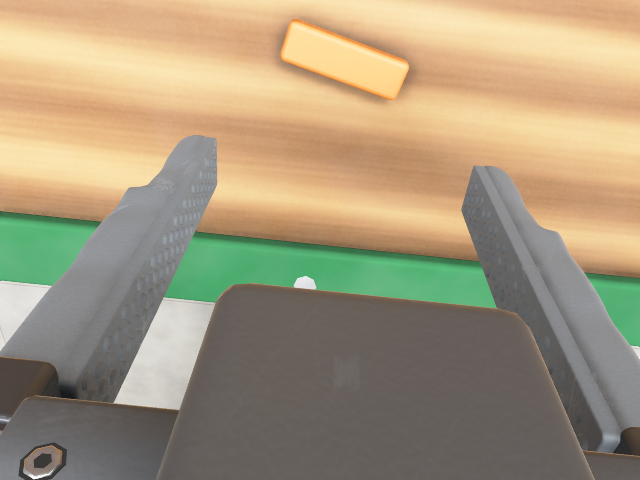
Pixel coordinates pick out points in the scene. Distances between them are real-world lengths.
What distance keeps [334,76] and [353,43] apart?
0.018 m

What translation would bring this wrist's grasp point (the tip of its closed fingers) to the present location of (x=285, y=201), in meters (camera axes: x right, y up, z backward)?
(-0.028, 0.002, -0.139)

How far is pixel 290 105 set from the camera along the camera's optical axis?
0.900 ft

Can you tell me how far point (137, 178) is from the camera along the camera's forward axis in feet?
0.993

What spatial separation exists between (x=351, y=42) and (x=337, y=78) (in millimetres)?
18

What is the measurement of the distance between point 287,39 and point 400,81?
0.193ft

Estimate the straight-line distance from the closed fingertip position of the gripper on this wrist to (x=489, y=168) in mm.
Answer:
46

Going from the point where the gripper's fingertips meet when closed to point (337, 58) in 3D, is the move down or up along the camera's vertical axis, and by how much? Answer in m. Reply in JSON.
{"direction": "up", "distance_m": 0.067}

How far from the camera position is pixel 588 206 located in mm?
298

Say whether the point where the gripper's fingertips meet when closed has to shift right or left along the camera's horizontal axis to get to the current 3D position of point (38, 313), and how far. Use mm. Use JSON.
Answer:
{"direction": "left", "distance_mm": 56}

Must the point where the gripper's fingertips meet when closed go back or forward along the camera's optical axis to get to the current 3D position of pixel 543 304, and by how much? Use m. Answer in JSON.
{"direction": "back", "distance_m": 0.062}

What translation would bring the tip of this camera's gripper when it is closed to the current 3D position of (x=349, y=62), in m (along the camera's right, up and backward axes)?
(0.007, 0.065, -0.084)

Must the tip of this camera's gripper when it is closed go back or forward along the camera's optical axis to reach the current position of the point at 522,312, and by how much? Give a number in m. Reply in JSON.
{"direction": "back", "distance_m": 0.055}

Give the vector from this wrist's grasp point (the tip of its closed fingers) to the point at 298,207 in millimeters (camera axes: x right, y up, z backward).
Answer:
(-20, -2, -141)

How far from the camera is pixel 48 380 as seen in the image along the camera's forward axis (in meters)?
0.076

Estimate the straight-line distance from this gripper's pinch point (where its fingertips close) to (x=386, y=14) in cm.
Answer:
12.1

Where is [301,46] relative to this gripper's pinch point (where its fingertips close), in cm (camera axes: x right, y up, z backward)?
(-1.6, 7.2, -8.1)

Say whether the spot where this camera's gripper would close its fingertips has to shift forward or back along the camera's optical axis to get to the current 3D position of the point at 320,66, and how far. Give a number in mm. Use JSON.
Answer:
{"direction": "forward", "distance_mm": 85}

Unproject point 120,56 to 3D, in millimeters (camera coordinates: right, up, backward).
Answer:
(-102, 94, -265)

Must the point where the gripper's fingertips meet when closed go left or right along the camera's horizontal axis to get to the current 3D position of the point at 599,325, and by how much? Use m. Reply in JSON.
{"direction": "right", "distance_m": 0.047}
